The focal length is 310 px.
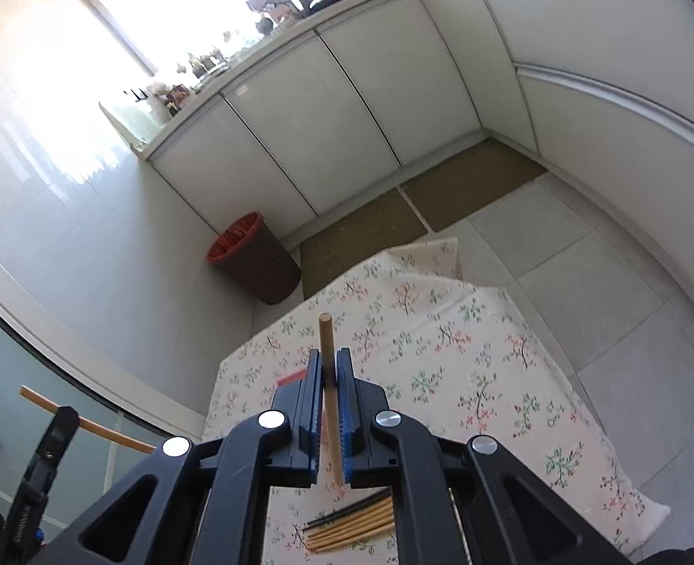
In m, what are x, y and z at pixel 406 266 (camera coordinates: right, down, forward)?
(0.111, -0.031, 0.570)

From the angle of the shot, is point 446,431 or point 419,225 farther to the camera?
point 419,225

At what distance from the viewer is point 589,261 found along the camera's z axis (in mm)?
600

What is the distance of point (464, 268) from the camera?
82.2 centimetres

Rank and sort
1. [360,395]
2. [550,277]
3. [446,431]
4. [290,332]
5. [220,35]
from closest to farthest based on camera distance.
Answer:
[360,395] < [446,431] < [290,332] < [550,277] < [220,35]

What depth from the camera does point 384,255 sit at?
59.7 centimetres

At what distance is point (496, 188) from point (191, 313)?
110.5cm

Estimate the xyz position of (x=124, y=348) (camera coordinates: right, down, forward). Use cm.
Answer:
(-54.2, 16.2, 59.9)

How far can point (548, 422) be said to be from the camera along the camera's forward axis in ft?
0.887

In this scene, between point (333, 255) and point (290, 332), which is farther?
point (333, 255)

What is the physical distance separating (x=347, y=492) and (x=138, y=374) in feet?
1.892

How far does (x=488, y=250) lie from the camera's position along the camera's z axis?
81.1cm

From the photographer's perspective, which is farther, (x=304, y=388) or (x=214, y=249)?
(x=214, y=249)

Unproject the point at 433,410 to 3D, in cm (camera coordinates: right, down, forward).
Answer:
(11.3, 16.5, 36.4)

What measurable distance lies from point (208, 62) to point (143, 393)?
1.591m

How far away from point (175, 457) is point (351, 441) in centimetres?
4.6

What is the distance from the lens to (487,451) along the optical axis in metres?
0.063

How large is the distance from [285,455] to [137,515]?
42 mm

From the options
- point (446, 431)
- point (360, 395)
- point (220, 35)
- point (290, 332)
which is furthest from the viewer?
point (220, 35)

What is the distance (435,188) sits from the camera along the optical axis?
112.5 centimetres

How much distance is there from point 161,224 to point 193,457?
42.85 inches

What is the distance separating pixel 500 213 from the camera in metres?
0.867

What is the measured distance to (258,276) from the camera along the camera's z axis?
3.554ft
